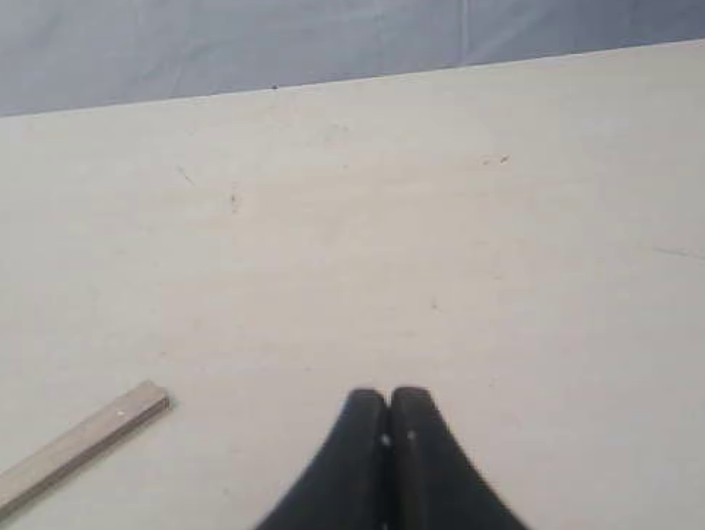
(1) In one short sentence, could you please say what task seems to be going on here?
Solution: The gripper may be about to reach for the wooden stick, but the exact task isn't clear.
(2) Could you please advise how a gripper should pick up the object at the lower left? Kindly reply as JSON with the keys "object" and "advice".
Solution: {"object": "wooden stick", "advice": "Line the jaws up across its narrow width, close them gently on its long sides, and lift it straight up."}
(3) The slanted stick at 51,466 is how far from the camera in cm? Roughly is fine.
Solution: 34 cm
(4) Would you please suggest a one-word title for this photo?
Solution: Workspace
